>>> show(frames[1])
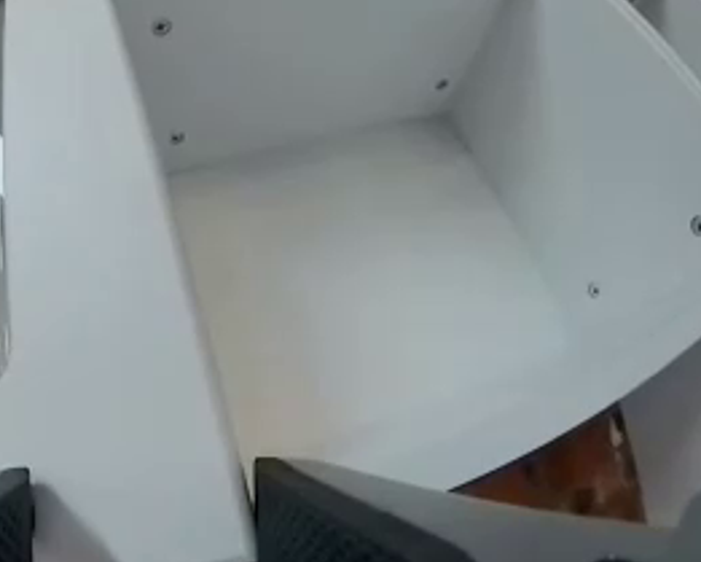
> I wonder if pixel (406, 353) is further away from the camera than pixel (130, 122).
yes
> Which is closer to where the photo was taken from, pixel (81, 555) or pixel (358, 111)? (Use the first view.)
It's pixel (81, 555).
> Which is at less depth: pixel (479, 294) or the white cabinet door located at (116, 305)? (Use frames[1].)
The white cabinet door located at (116, 305) is closest.
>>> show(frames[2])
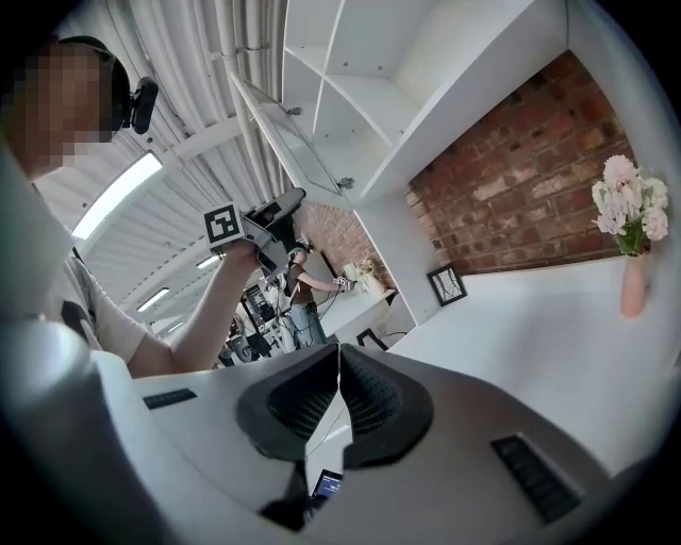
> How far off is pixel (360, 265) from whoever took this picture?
Its depth is about 123.5 cm.
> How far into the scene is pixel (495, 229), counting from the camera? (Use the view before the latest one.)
Around 49.6 cm.
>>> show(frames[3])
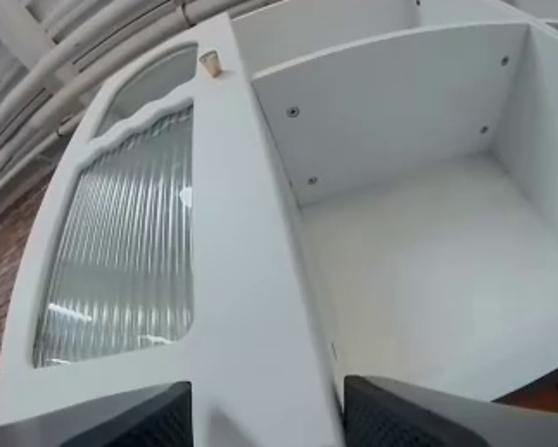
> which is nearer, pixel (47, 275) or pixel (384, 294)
It's pixel (47, 275).
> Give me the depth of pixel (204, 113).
About 18.8 cm from the camera.
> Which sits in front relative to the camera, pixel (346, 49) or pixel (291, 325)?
Pixel (291, 325) sits closer.
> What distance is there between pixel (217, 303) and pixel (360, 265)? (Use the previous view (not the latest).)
Approximately 106.0 cm.
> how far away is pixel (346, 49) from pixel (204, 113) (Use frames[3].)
They're about 18.0 cm apart.
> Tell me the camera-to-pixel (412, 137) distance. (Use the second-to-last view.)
Maybe 24.5 cm.
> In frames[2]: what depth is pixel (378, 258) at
About 121.8 cm from the camera.
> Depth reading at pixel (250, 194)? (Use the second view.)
It's about 245.9 cm away.
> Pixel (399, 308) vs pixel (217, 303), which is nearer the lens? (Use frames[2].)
Pixel (217, 303) is nearer the lens.
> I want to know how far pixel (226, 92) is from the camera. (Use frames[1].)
Approximately 34.1 cm.
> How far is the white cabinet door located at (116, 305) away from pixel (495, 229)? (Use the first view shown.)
Close to 46.6 cm.
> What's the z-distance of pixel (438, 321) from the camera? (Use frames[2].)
It's roughly 52.1 cm from the lens.
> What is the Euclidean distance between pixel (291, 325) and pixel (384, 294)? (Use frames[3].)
~28.9 cm
